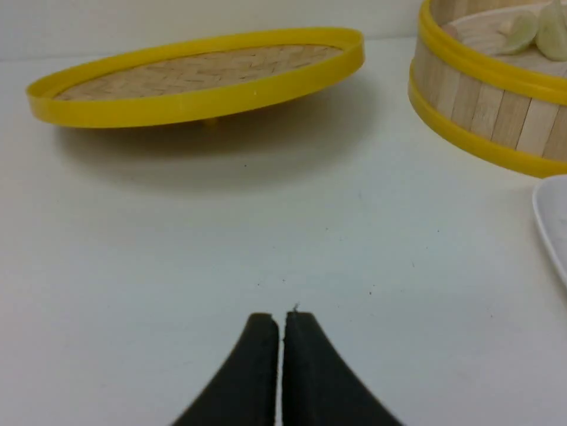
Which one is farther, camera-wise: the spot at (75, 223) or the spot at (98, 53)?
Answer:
The spot at (98, 53)
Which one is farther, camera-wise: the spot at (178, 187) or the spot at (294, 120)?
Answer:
The spot at (294, 120)
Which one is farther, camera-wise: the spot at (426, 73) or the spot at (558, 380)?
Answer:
The spot at (426, 73)
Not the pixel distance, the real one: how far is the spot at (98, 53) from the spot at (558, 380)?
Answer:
50.9 centimetres
